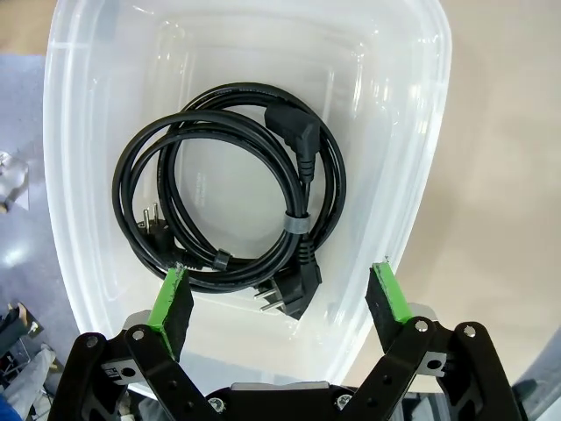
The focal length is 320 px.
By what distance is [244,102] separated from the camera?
21.7 centimetres

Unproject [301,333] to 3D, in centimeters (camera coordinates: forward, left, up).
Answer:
(33.9, -2.5, -13.2)

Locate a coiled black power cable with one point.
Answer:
[232, 188]

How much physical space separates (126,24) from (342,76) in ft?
0.527

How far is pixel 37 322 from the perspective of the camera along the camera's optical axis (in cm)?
183.3

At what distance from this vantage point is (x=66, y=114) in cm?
15.9

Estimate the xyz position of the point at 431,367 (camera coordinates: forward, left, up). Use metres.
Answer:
(0.096, -0.055, -0.055)

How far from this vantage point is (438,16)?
10.6 cm

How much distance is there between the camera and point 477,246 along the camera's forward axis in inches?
10.66

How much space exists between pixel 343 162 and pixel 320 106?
4.7 centimetres

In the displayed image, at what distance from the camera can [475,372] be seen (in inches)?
2.96

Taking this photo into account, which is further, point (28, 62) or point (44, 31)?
point (28, 62)

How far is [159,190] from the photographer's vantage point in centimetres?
24.7

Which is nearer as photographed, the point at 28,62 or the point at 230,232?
the point at 230,232

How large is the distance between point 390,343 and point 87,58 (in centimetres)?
22.5

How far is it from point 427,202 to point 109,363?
0.864 ft

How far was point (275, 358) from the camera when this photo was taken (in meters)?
0.362

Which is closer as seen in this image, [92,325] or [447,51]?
[447,51]
